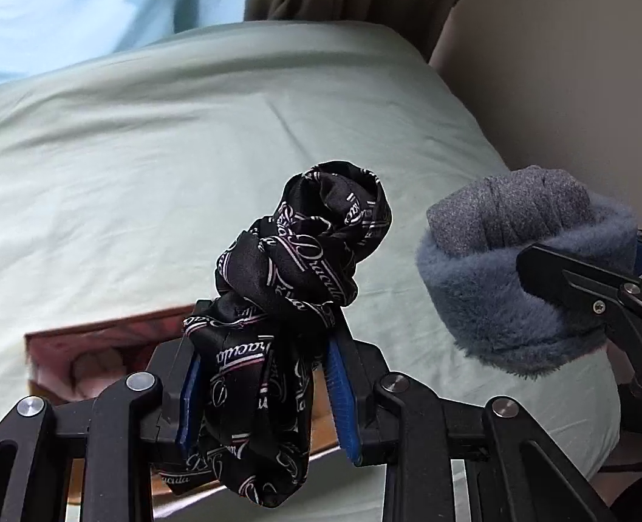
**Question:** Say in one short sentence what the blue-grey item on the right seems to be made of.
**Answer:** It seems to be made of soft, fuzzy fabric.

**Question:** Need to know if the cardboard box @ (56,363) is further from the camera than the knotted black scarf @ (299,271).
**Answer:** Yes.

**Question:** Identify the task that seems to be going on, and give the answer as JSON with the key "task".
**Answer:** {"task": "picking up and moving cloth items near an open box on a bed"}

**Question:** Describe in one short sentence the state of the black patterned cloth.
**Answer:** The black cloth is bunched up and twisted between the gripper's jaws.

